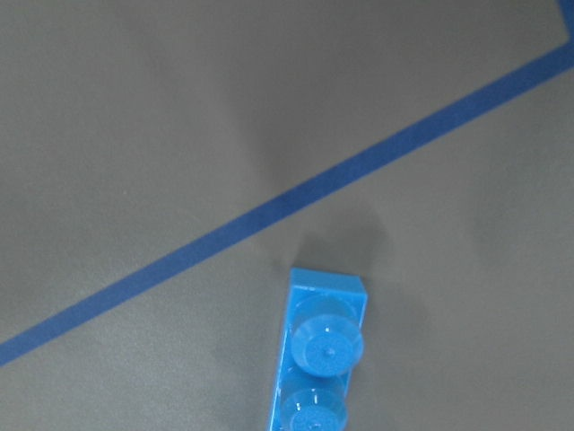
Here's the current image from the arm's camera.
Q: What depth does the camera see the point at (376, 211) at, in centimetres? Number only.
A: 18.0
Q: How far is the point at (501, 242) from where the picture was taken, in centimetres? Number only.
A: 18.5
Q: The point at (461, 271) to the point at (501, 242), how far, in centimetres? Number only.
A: 2.1
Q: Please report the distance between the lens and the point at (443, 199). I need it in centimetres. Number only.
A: 17.9
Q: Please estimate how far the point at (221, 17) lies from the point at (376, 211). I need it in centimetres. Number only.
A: 9.9
